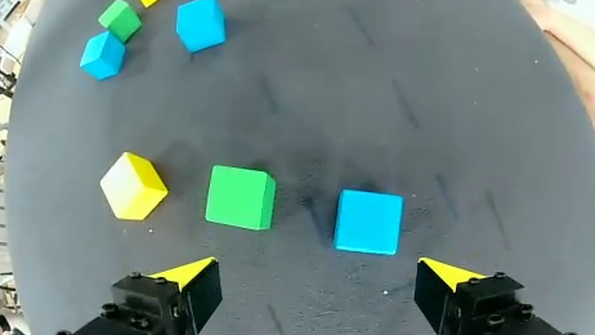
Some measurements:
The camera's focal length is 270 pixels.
Input: In the frame, is the green cube at pixel (240,196) to the right or to the left of the yellow cube at pixel (132,186)?
Output: right
Input: From the camera's view, does the blue cube at pixel (367,220) sit to the right or to the left of the green cube at pixel (240,196)?
Output: right
Input: If the fingers spread to 7 cm, is the blue cube at pixel (367,220) too wide for them? True or false?
Output: False.
